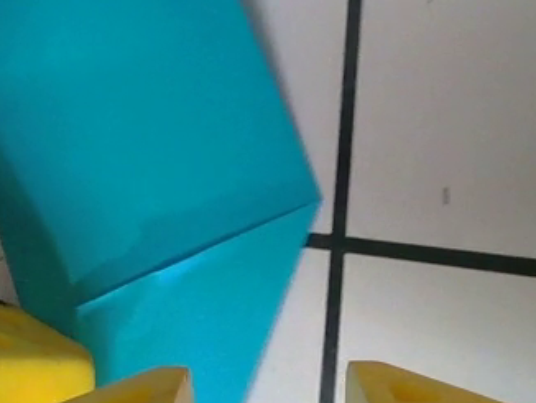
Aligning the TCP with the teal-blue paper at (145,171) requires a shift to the left.
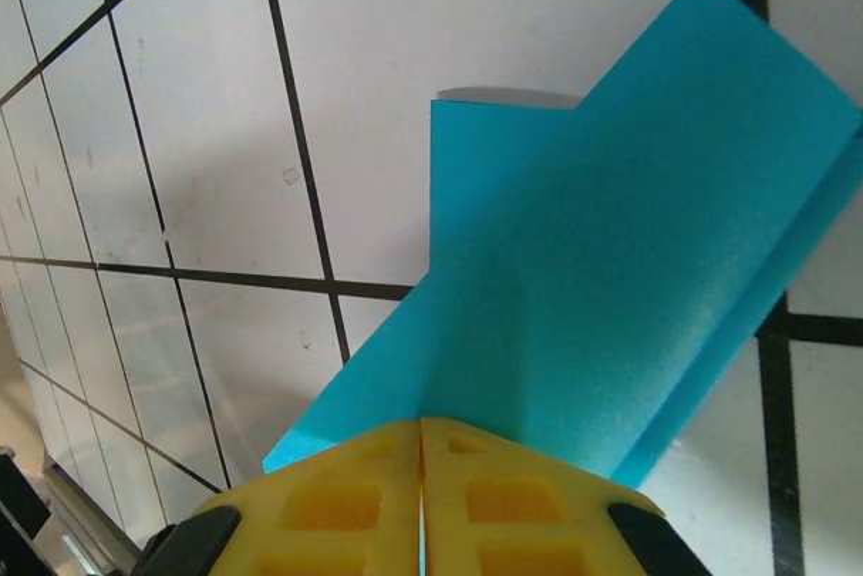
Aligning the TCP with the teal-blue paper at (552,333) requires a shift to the right.
